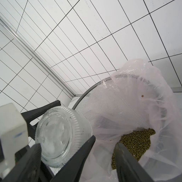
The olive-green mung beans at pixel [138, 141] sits 36 centimetres from the gripper's fingertips.
